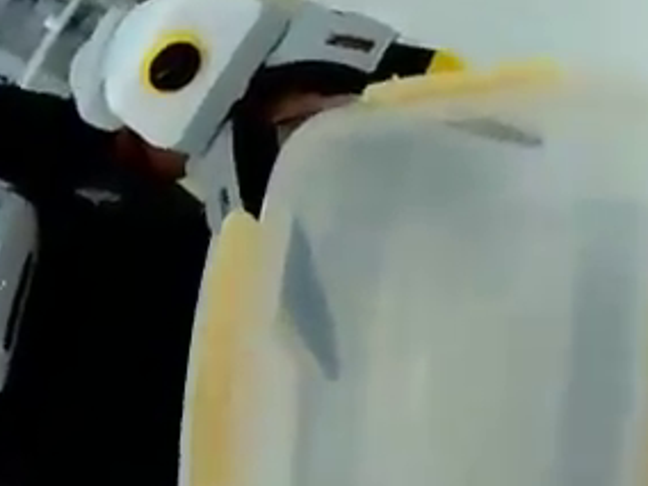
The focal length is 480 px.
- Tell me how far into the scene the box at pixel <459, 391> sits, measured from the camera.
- About 17.2 cm from the camera.
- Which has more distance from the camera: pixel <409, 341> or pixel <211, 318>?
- Pixel <409, 341> sits farther back.
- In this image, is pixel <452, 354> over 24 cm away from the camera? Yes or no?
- No.
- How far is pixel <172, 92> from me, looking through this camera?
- 19.1 cm, roughly.
